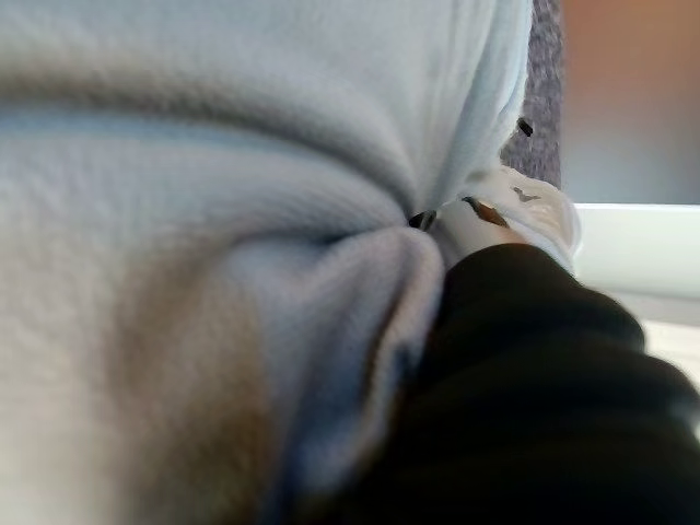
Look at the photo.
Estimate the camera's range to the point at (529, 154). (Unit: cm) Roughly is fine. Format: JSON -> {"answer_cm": 33}
